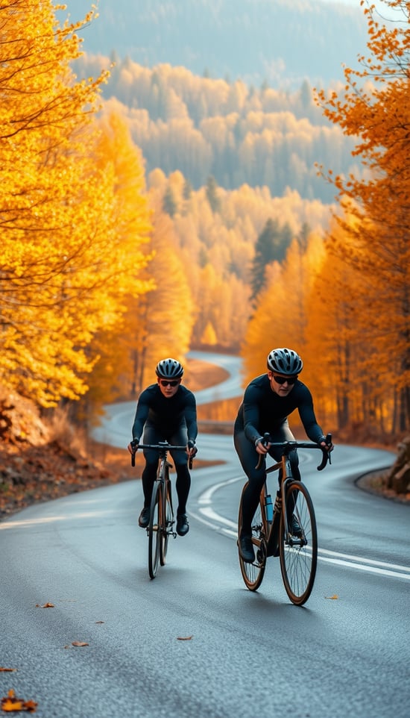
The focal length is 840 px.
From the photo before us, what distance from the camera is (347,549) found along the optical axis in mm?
9469

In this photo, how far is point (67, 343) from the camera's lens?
19.0m

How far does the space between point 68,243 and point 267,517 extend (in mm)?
10696

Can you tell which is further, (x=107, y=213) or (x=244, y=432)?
(x=107, y=213)

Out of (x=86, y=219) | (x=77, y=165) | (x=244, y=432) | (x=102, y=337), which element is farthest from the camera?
(x=102, y=337)

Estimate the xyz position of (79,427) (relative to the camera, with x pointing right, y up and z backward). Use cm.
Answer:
(-498, -271, -3350)

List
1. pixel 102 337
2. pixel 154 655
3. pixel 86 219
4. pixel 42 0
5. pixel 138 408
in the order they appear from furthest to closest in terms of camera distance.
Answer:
pixel 102 337 → pixel 86 219 → pixel 42 0 → pixel 138 408 → pixel 154 655

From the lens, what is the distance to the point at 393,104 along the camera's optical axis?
1267 cm

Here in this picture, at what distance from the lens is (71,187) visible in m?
16.6

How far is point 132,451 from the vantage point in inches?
324

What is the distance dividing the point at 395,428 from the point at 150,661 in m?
49.6

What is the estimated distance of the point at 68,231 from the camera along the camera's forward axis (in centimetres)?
1648

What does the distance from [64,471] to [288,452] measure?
16.9 m

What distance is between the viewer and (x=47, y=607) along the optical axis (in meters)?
6.64

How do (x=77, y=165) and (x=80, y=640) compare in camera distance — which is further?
(x=77, y=165)

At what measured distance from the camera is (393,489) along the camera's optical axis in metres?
17.9

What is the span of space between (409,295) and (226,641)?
1890 cm

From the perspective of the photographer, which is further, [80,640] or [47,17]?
[47,17]

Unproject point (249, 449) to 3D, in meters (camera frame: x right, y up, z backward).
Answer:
(0.38, -0.77, -7.14)

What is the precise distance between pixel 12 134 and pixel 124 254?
292 inches

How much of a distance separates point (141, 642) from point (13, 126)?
32.8 ft

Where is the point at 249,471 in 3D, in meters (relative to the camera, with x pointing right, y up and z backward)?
(0.37, -0.94, -7.06)

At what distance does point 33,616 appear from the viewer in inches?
248
